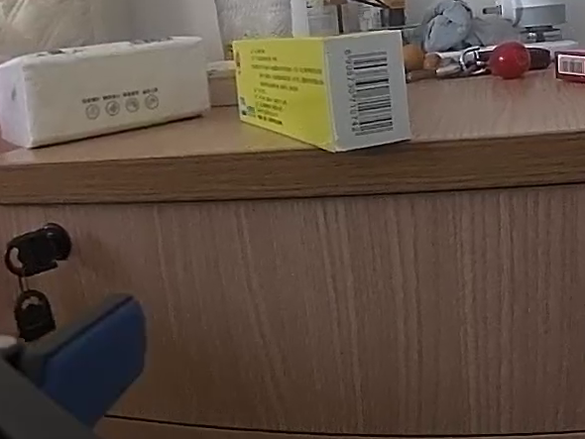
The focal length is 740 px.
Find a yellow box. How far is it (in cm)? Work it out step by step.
Pixel: (338, 95)
Edge pixels: (318, 37), (325, 147)
Size in pixels = √((325 - 318)² + (147 - 37)²) = 110 px
Real size ≈ 5.1 cm
Distance = focal length · real size / size in pixels = 740 · 5.1 / 110 = 34.3 cm
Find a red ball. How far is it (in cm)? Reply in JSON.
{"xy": [509, 58], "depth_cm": 57.2}
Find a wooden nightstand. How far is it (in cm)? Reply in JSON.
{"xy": [366, 323], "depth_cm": 38.2}
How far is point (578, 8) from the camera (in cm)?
78.0
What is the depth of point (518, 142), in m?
0.34
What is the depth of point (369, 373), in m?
0.39
